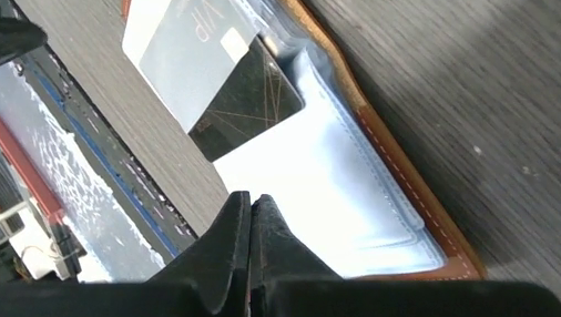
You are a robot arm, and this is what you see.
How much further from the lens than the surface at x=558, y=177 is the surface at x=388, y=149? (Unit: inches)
1.0 inches
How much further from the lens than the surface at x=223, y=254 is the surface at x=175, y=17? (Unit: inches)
2.7 inches
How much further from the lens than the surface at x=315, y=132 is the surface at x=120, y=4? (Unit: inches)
3.2 inches
